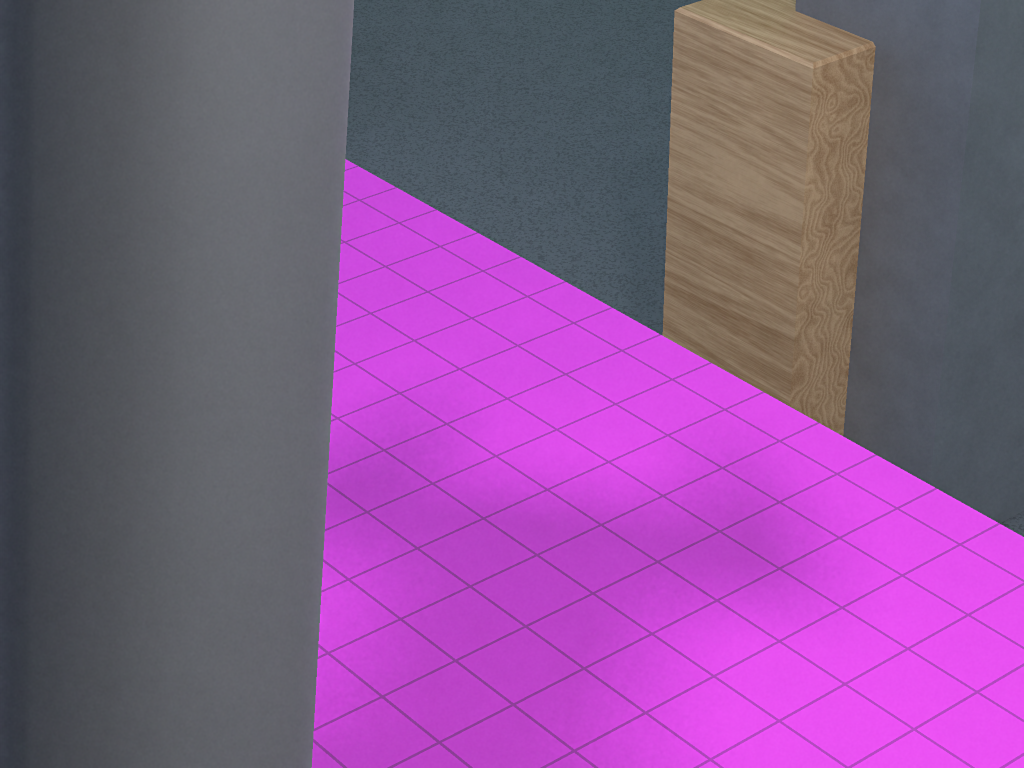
Give me the range from the camera to the surface at <311, 522>. Answer in centimeters. -> 42.4
Give me the range from the camera to the surface at <41, 377>. Answer in centimeters. -> 39.9
Give me the range from the camera to the surface at <27, 742>. Answer in centimeters. -> 42.3
Give me the range from the camera to the surface at <348, 320>. Answer in centimeters. -> 113.6
Give me the range from the camera to the surface at <354, 111>. Answer in centimeters. -> 364.4
Give me the range from the camera to the surface at <247, 730>. Answer in centimeters. -> 42.3
